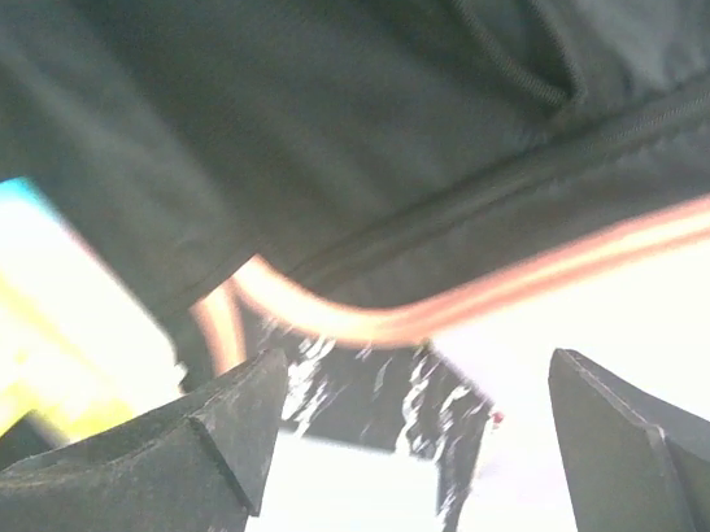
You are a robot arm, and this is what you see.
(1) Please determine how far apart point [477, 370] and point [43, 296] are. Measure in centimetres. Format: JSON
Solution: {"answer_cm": 43.0}
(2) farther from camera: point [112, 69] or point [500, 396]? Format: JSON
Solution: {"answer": "point [500, 396]"}
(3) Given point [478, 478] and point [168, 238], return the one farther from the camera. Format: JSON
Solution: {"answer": "point [478, 478]"}
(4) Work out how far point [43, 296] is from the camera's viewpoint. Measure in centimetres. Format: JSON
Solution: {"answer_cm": 29.7}
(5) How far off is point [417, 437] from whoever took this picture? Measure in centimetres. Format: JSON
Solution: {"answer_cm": 55.2}
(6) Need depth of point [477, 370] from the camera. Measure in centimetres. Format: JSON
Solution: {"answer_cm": 60.2}
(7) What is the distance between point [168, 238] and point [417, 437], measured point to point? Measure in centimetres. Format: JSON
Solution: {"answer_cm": 33.5}
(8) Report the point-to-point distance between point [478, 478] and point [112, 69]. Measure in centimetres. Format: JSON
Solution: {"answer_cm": 51.4}
